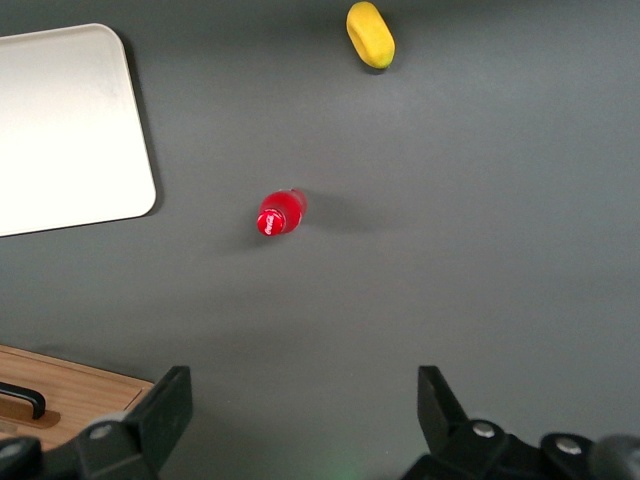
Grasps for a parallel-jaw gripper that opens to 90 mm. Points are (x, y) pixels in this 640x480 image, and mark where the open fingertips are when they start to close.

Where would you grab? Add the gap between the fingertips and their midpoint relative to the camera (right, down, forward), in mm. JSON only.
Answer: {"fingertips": [[261, 189], [292, 246]], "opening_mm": 81, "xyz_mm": [-59, -28, 483]}

